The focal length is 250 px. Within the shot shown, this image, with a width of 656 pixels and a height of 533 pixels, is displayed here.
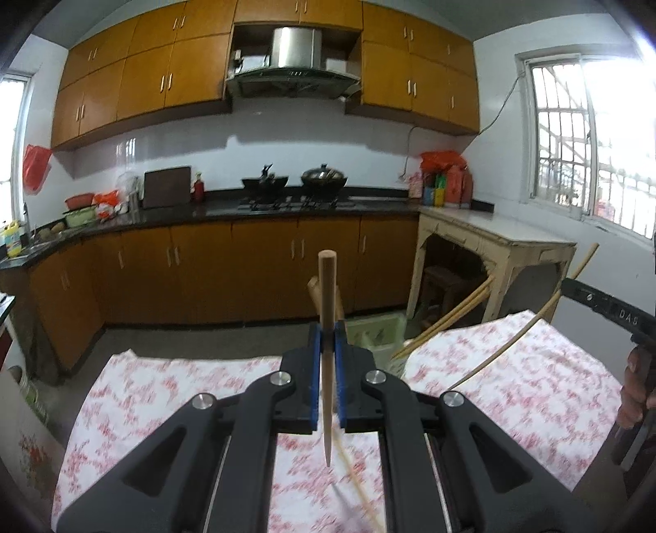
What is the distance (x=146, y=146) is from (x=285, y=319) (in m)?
1.78

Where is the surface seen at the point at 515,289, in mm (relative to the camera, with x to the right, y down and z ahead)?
(1437, 168, 1523)

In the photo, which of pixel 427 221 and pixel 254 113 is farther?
pixel 254 113

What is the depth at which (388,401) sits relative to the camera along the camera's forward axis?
66 millimetres

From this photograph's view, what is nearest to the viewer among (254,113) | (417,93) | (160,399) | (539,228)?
(160,399)

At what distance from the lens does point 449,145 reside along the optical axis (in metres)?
2.03

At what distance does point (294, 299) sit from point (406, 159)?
1.52 metres

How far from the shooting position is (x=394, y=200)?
1.95 meters

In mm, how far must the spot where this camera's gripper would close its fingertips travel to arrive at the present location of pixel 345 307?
1616

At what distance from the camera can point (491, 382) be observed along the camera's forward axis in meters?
0.40

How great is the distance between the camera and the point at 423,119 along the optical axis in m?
1.64

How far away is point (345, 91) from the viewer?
1513mm

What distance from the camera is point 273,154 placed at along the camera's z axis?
1747 mm

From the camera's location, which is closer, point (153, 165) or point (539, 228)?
point (539, 228)

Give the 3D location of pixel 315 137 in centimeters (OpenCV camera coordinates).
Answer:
(-8.9, -101.3, 177.3)

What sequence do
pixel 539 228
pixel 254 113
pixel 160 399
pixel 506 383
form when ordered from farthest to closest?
1. pixel 254 113
2. pixel 539 228
3. pixel 506 383
4. pixel 160 399

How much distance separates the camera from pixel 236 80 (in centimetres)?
116.8

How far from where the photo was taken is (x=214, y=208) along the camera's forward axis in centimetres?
145.3

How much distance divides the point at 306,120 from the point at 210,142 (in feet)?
2.47

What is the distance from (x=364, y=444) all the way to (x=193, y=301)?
4.742 feet

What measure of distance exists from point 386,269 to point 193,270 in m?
1.24

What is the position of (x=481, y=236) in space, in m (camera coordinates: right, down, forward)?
(0.706, -0.144, 0.998)

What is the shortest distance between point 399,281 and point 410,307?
20.9cm

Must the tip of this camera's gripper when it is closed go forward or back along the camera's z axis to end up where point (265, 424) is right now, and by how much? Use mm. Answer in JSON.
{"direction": "back", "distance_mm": 74}

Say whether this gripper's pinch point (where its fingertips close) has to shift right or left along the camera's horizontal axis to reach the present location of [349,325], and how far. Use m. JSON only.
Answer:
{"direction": "right", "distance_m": 0.033}

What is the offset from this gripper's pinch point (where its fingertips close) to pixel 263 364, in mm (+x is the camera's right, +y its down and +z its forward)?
(-126, 158, 334)

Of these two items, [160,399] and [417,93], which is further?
[417,93]
